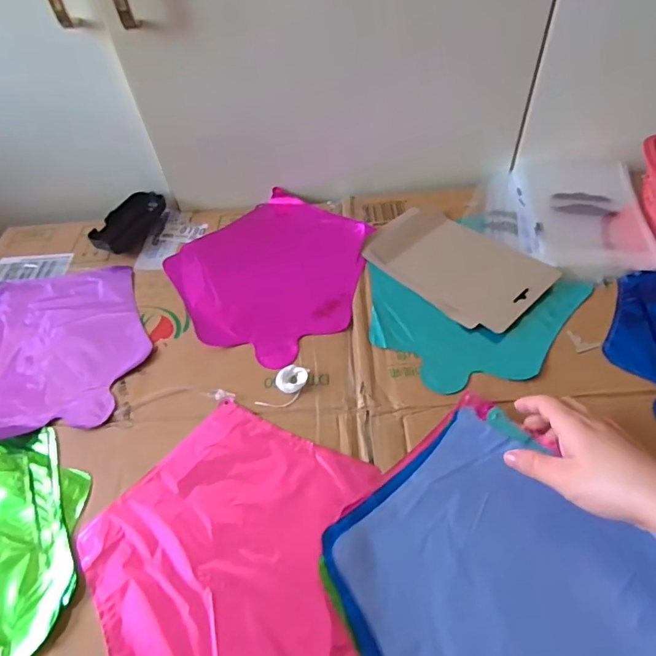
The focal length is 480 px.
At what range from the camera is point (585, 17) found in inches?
25.27

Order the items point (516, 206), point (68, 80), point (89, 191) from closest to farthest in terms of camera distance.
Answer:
point (516, 206) → point (68, 80) → point (89, 191)

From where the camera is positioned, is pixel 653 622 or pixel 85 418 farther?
pixel 85 418

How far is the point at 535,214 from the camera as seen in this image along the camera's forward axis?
588mm

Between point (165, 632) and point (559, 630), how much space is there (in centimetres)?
28.3

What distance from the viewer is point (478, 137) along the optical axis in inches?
26.23

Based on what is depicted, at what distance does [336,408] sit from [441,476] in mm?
112

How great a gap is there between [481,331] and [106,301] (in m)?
0.429

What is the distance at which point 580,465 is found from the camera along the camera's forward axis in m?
0.320

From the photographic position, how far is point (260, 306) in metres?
0.542

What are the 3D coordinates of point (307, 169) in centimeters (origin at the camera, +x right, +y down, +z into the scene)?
(-3.2, -24.9, 75.3)

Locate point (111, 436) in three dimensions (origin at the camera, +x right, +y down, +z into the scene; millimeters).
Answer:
(-202, 101, 448)

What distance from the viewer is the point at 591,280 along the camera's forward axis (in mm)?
527

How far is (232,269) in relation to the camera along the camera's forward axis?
0.593m

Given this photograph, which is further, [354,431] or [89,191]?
[89,191]

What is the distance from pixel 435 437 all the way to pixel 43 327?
0.461 meters

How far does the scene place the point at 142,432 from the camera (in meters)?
0.449

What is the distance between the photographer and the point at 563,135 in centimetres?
74.0

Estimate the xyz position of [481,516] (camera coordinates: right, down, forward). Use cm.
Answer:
(12.1, 14.9, 37.9)

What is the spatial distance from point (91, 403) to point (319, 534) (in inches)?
10.22

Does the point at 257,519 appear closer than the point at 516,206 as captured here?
Yes

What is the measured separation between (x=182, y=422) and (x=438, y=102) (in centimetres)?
54.3

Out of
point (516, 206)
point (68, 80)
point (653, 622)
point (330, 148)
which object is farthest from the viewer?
point (68, 80)
